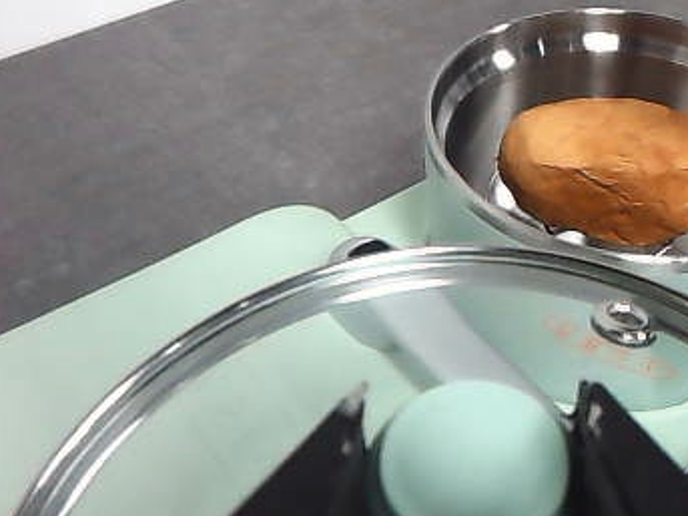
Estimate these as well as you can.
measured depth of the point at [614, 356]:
33 cm.
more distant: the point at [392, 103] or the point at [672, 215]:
The point at [392, 103].
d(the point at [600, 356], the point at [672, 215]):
6 cm.
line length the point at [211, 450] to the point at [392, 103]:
32 cm.
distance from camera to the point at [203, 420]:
33 cm.
